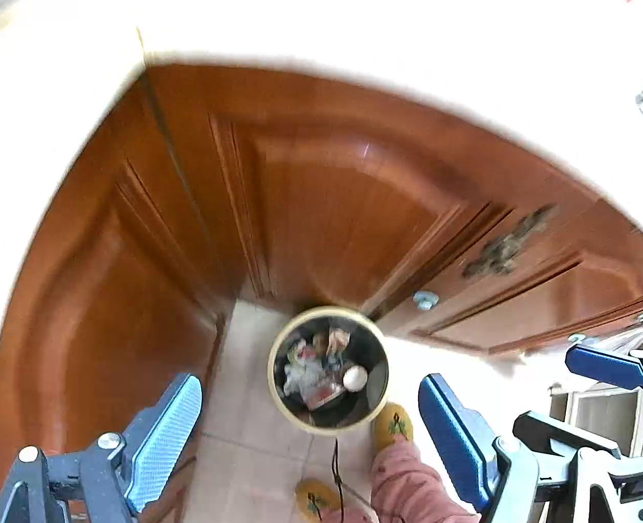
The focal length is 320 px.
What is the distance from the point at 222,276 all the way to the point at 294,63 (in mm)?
504

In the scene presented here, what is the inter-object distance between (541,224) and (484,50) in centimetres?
15.7

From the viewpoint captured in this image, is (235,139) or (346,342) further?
(346,342)

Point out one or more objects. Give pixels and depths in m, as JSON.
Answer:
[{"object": "tiled floor", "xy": [251, 459], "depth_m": 0.656}, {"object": "brown cabinet doors", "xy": [307, 192], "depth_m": 0.304}]

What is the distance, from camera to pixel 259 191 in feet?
1.05

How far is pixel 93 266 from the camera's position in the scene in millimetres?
189

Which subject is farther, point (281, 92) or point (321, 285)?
point (321, 285)

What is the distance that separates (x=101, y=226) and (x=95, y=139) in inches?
2.68

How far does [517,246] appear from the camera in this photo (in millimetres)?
266

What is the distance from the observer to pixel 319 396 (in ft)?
2.22

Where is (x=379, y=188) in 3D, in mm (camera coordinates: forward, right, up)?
(269, 51, 64)

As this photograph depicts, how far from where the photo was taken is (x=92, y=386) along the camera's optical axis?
0.661 feet

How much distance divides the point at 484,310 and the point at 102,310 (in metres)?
0.54

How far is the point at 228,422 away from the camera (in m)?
0.68

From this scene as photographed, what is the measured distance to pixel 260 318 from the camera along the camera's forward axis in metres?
0.79

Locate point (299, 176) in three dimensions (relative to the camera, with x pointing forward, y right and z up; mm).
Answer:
(284, -20, 78)

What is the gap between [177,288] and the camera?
386mm

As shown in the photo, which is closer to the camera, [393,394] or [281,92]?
[281,92]
